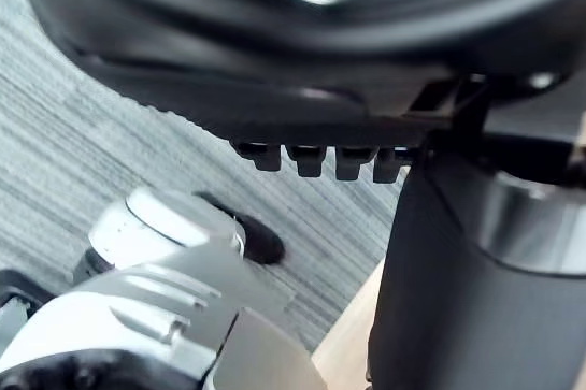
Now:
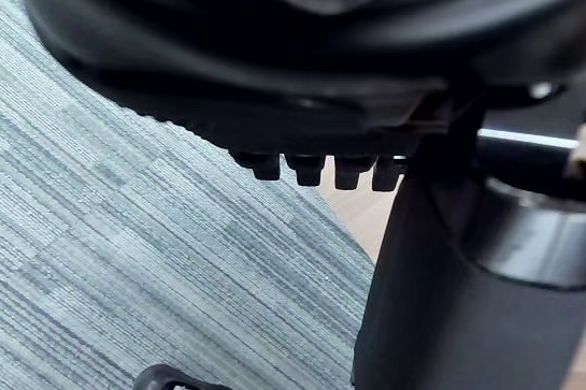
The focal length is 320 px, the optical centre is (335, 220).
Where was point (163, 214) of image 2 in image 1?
hidden
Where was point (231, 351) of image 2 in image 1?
[255, 190]
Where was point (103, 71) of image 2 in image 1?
on the gripper
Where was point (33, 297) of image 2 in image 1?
[83, 130]
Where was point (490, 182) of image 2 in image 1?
on the gripper
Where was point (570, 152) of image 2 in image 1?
moved
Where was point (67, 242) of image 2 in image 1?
hidden
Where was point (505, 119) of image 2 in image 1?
moved
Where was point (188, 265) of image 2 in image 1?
hidden
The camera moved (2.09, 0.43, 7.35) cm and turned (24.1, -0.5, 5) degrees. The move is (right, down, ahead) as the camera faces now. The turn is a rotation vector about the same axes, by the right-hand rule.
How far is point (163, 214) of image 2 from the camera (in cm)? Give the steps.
Same point in image 1: hidden, so can't triangulate
Estimated depth ≈ 50.6 cm
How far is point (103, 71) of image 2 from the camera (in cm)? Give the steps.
Same point in image 1: it moves with the camera, so can't triangulate
Estimated depth ≈ 4.5 cm
